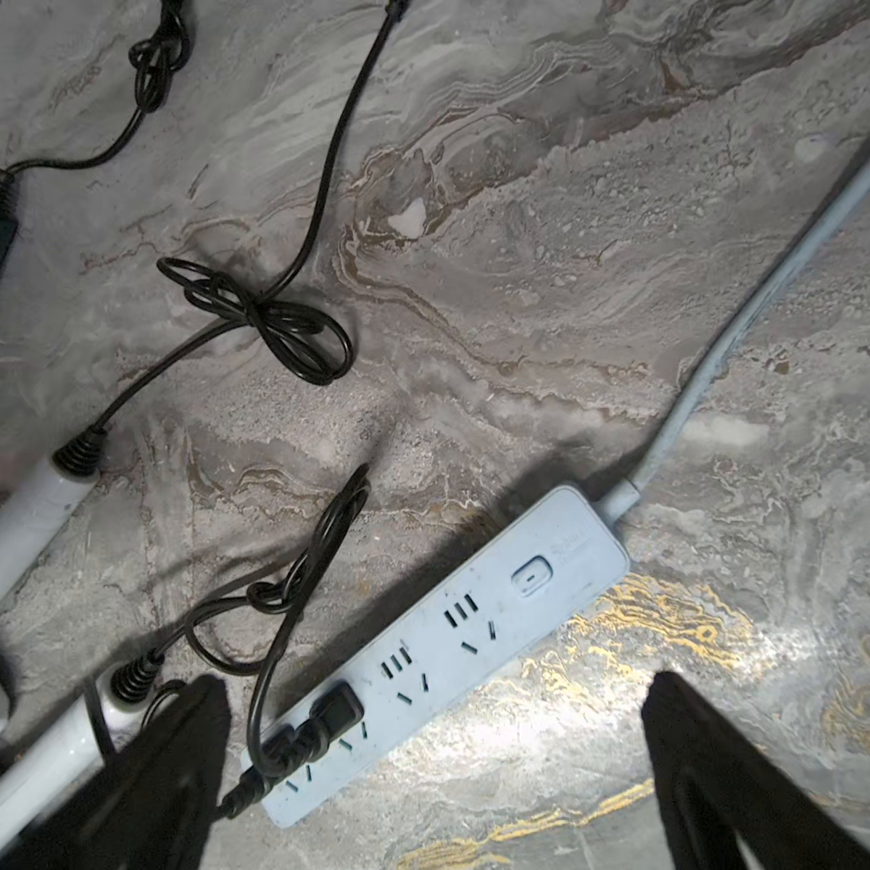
Prompt: Work out how far the gripper fingertips are from the power strip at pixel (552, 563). A rough figure will do. Write numbers in words.
Response: Thirteen centimetres.

